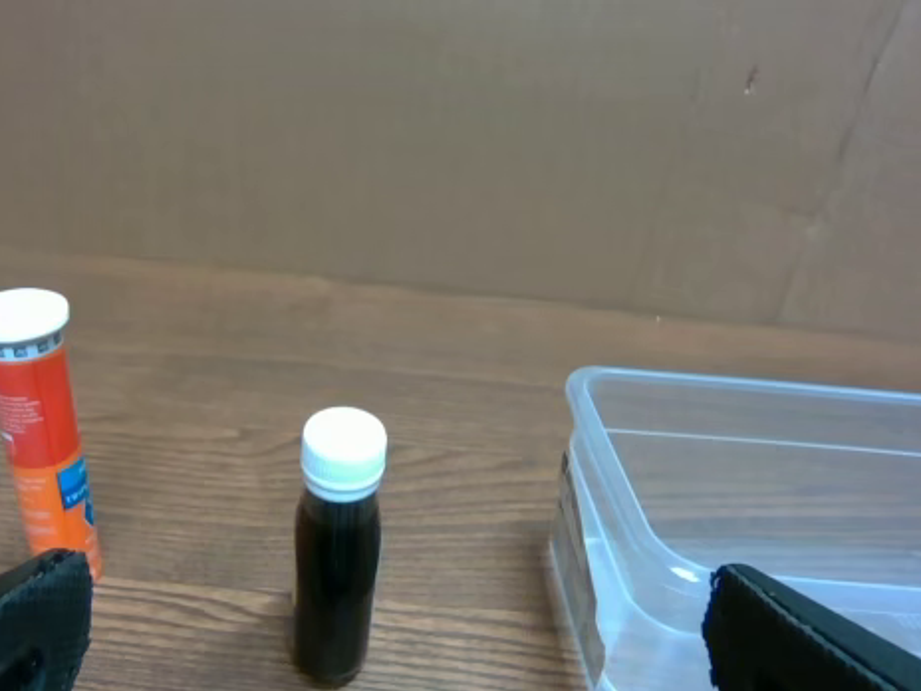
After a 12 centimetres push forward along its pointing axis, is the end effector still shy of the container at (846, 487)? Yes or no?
yes

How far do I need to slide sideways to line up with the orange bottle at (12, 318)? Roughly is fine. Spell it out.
left by fourteen centimetres

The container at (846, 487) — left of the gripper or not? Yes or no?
no

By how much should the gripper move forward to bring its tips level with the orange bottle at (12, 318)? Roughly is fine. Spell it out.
fourteen centimetres

